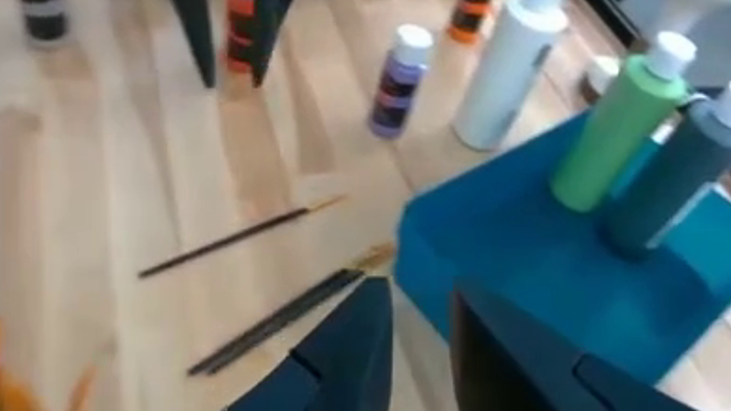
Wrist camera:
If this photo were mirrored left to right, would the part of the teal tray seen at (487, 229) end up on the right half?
no
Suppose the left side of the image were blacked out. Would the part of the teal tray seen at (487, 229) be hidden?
no
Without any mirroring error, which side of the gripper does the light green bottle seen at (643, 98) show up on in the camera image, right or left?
right
